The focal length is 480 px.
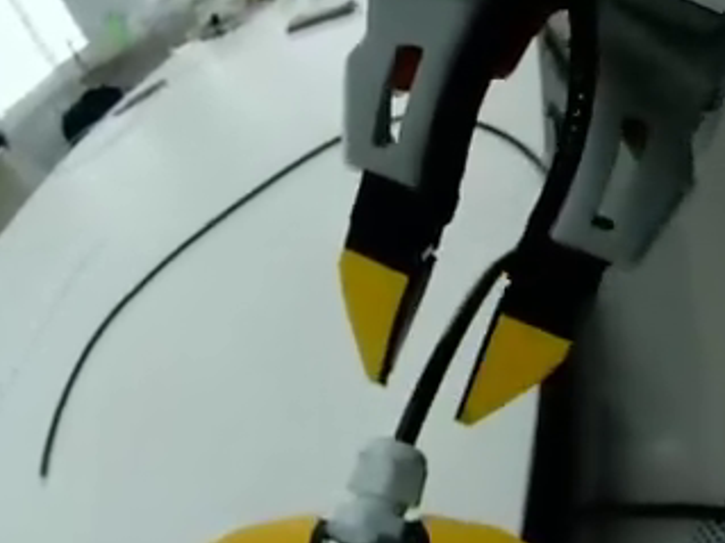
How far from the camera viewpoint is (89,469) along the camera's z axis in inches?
12.64

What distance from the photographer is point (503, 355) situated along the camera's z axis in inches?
4.88

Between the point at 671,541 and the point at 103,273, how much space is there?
60.1cm

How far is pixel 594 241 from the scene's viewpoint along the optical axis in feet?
0.34

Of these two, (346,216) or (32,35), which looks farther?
(32,35)

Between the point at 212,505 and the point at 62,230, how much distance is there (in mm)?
657

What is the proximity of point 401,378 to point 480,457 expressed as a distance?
2.84 inches

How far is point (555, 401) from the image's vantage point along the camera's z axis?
240 mm

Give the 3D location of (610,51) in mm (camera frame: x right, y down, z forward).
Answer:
(52, -47, 84)

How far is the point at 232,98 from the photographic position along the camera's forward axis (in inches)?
30.86

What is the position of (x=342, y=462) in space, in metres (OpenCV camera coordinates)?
(-0.012, 0.108, 0.257)

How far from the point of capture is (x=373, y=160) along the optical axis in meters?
0.12

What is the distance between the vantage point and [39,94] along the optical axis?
2907mm

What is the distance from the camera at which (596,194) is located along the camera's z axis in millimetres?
99

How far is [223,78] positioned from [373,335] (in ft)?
3.06

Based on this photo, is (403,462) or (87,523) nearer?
(403,462)

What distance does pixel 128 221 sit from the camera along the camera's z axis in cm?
59.9

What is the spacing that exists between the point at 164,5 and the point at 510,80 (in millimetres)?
2586

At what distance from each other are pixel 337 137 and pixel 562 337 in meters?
0.45

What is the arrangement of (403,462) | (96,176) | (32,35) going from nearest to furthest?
(403,462) → (96,176) → (32,35)

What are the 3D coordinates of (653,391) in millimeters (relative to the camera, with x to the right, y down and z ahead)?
(152, 61, 212)

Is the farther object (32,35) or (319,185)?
(32,35)

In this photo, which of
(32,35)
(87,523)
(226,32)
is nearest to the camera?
(87,523)
